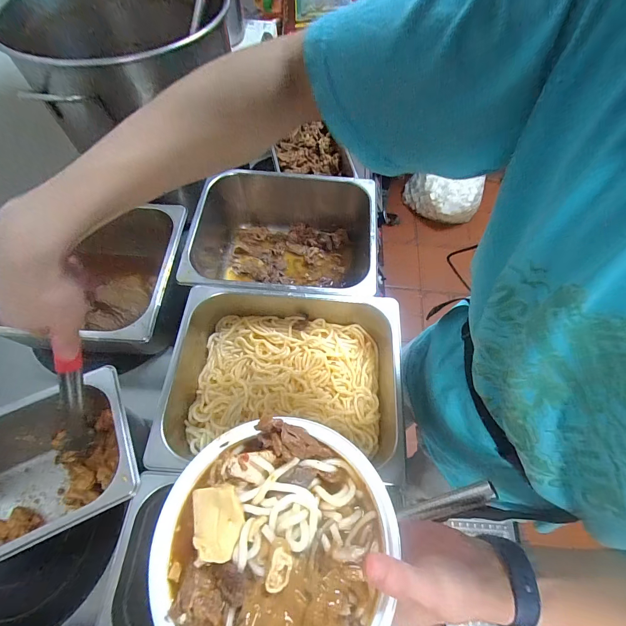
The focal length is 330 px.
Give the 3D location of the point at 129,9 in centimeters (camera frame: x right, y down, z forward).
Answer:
(-37.5, -62.0, 68.0)

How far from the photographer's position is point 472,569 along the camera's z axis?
0.256 m

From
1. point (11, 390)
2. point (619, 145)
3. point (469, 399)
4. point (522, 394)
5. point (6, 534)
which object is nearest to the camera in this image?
point (619, 145)

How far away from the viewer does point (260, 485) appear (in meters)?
0.252

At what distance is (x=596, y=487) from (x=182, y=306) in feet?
2.005

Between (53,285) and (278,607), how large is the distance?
27.8cm

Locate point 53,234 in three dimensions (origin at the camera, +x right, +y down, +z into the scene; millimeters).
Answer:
(-190, -58, 244)

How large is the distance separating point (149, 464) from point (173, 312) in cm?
29.9

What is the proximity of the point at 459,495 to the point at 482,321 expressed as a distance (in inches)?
7.02

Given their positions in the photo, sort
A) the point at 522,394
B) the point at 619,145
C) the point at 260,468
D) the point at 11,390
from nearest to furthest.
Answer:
the point at 619,145 → the point at 260,468 → the point at 522,394 → the point at 11,390

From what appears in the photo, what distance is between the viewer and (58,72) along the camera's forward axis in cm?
48.1

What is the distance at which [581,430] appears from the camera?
0.255m

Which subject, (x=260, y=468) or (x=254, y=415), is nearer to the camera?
(x=260, y=468)

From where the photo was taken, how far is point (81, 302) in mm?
274

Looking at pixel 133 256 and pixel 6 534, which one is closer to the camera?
pixel 6 534

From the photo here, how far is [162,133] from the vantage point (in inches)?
10.29

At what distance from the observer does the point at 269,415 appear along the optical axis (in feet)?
1.628

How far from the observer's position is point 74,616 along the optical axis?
0.454 meters

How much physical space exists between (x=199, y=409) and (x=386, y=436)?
0.915 feet

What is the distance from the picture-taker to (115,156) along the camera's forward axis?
0.818ft

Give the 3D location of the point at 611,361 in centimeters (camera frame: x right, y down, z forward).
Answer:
(19.6, 3.2, 21.9)

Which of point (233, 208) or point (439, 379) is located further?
point (233, 208)

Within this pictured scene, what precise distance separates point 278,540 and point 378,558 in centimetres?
6.9
